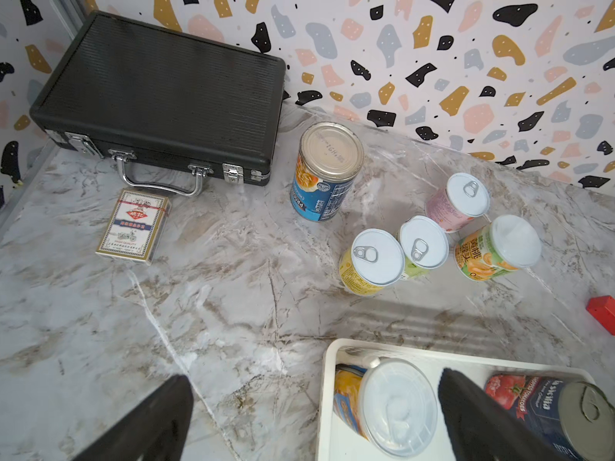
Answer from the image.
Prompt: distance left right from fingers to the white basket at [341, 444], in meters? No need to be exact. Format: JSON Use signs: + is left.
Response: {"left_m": -0.03}

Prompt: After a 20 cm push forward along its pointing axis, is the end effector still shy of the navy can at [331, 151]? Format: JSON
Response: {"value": true}

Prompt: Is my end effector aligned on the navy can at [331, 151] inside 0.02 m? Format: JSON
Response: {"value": false}

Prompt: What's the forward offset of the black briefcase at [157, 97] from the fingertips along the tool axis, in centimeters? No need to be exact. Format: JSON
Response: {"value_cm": 34}

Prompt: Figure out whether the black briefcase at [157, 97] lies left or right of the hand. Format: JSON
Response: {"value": "left"}

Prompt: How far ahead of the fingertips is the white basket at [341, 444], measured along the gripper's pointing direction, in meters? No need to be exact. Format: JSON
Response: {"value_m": 0.11}

